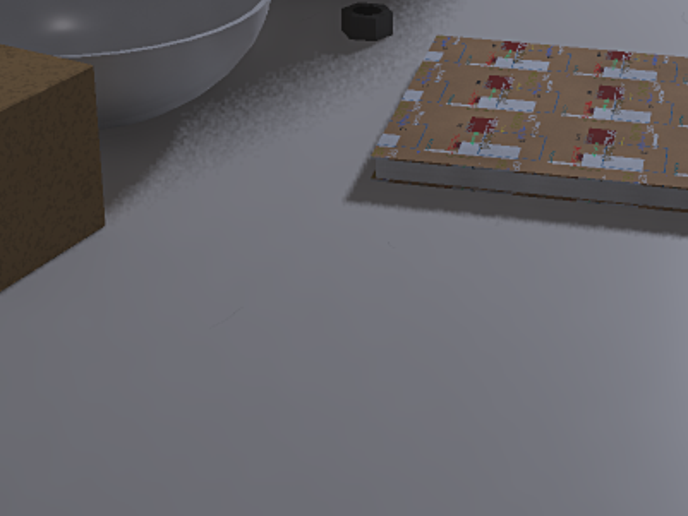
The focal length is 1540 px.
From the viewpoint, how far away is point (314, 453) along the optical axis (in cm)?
51.4

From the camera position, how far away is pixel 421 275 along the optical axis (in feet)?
2.039

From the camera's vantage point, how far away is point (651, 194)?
0.672 meters

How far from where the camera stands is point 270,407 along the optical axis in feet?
1.767

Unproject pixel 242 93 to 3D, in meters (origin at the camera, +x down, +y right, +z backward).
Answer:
(-0.084, -0.052, -0.792)

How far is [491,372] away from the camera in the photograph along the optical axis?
21.91 inches

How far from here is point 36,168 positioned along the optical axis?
0.611 m

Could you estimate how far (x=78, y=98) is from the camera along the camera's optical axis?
0.622 metres

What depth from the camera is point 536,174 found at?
679 millimetres

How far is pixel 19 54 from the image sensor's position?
635mm
